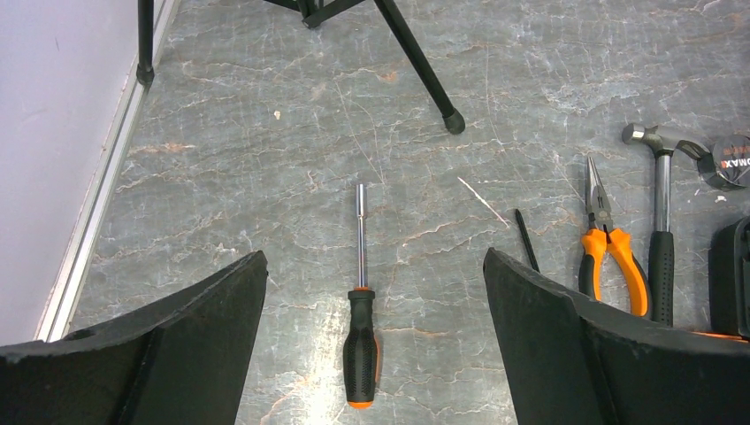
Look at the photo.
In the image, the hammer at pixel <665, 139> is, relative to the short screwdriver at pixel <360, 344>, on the right.
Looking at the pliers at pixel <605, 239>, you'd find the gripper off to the left in this shot.
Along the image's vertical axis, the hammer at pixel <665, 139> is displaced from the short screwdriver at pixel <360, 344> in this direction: up.
